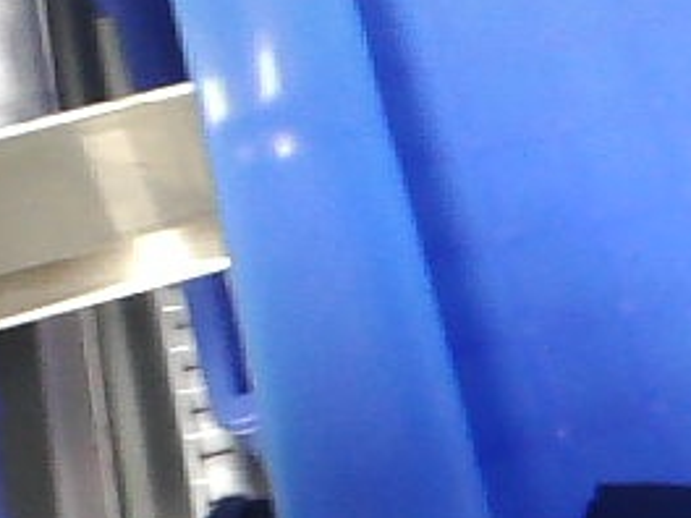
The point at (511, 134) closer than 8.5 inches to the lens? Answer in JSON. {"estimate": false}
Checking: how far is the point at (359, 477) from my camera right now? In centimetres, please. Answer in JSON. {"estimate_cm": 10.5}
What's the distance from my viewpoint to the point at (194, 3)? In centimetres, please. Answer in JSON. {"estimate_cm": 13.1}
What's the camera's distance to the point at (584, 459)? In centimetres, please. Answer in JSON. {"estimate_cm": 24.6}
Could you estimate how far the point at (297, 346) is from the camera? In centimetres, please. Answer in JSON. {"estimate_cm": 11.8}
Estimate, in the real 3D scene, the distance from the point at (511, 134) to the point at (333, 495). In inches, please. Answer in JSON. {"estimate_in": 7.1}
